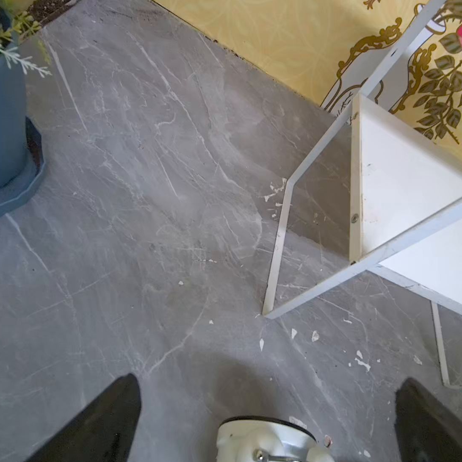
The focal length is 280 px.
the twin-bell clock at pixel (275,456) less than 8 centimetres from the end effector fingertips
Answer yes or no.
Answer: No
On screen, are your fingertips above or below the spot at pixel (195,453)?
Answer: Above
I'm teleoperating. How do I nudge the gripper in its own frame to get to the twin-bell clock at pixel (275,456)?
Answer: Right by 0.9 centimetres, down by 10.8 centimetres and forward by 3.6 centimetres
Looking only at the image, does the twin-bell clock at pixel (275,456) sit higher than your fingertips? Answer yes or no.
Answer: No
